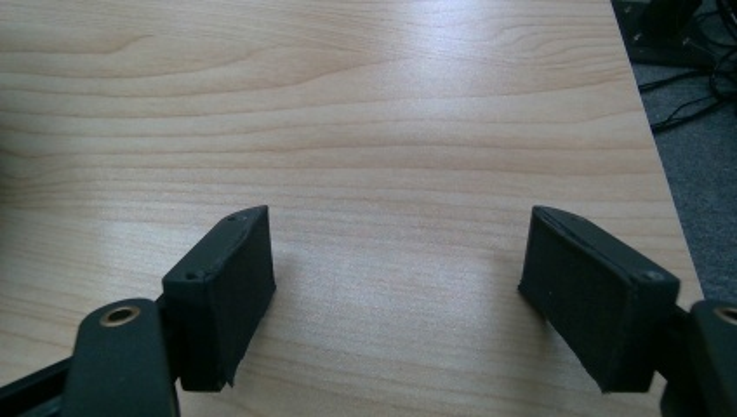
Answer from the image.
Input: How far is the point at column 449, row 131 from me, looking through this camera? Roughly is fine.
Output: Approximately 0.13 m.
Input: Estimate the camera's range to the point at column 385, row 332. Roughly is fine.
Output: Approximately 0.10 m.
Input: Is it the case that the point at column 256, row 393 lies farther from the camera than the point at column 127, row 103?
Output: No.
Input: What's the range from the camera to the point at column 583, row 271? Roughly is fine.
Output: Approximately 0.07 m.
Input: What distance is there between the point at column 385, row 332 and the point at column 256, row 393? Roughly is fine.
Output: Approximately 0.03 m.
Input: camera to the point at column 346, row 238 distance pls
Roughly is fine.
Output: Approximately 0.11 m.
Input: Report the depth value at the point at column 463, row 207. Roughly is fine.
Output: Approximately 0.12 m.
